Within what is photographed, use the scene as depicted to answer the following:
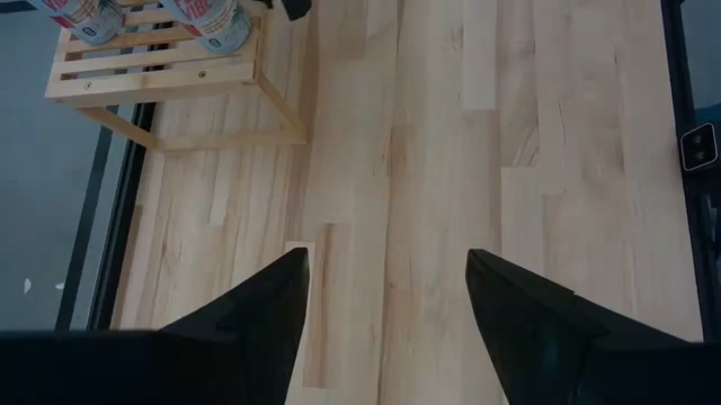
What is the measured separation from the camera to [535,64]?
0.475 m

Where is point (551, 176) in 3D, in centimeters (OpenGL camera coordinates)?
(22.9, 3.7, -44.0)

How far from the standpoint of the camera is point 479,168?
0.459 metres

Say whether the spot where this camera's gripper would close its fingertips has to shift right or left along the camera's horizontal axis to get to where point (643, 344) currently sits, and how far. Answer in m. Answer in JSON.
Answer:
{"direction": "right", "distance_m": 0.030}

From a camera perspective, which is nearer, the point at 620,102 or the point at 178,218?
the point at 620,102

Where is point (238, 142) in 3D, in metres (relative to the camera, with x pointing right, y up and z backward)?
(-0.182, 0.093, -0.532)

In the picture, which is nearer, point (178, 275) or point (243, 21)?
point (243, 21)

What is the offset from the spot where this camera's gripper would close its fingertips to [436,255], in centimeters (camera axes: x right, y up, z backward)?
(7.9, -4.2, -33.4)

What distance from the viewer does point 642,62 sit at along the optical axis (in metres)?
0.450

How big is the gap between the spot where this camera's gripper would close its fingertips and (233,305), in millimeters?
54

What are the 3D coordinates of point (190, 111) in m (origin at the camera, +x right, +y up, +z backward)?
(-0.266, 0.146, -0.562)

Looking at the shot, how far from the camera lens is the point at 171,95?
0.387 m

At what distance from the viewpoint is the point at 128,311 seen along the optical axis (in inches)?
19.78

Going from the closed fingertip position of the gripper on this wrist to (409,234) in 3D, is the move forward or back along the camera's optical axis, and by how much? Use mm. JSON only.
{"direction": "forward", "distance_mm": 347}

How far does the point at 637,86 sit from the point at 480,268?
49.2 centimetres

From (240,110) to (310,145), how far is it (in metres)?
0.130

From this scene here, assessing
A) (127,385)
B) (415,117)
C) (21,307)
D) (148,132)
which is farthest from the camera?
(21,307)

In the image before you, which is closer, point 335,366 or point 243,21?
point 243,21

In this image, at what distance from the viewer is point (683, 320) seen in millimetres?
382

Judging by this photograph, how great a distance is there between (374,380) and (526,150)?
335 mm

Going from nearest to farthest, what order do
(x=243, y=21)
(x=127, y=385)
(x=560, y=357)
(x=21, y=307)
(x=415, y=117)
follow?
1. (x=127, y=385)
2. (x=560, y=357)
3. (x=243, y=21)
4. (x=415, y=117)
5. (x=21, y=307)

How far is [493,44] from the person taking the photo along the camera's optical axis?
1.618 feet

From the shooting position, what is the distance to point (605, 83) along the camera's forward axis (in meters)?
0.453

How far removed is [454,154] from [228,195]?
31.6 cm

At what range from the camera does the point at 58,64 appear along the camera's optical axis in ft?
1.334

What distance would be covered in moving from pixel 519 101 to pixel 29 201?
2.144 meters

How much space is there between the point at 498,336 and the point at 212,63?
0.375 m
